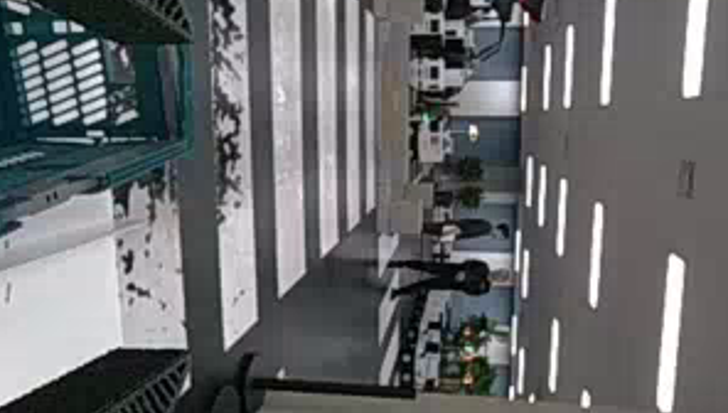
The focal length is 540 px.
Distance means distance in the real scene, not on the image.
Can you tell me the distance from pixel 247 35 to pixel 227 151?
2.046 feet

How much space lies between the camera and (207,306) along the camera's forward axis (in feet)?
7.901

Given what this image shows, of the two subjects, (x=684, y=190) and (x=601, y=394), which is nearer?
(x=684, y=190)

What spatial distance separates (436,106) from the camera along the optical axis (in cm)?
997.3

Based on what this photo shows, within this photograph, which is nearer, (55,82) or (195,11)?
(55,82)

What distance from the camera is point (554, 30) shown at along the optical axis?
9.455 m

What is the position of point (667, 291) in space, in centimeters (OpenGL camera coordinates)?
(234.1, -65.5, -398.0)

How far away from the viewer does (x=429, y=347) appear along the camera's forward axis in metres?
9.701

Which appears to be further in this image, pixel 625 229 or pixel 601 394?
pixel 601 394

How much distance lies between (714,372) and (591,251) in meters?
3.247

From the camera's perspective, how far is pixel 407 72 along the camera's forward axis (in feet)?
26.032

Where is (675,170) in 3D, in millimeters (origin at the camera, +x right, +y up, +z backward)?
(2384, 273, -3940)

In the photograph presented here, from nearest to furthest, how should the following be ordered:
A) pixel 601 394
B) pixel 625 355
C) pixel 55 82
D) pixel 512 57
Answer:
pixel 55 82 < pixel 625 355 < pixel 601 394 < pixel 512 57

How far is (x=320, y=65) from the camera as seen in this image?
4.013 metres

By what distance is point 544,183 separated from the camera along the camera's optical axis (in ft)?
33.971

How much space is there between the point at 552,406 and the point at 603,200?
3714mm

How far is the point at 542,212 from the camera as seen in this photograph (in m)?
10.385

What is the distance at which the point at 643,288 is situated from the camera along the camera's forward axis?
4584 mm

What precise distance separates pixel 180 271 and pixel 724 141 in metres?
3.200

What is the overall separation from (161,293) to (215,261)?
43.5cm

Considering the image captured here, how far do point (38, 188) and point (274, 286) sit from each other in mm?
2971

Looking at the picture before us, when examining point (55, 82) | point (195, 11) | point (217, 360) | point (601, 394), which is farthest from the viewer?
point (601, 394)

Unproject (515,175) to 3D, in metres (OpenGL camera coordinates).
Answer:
(3.879, 0.789, -13.438)
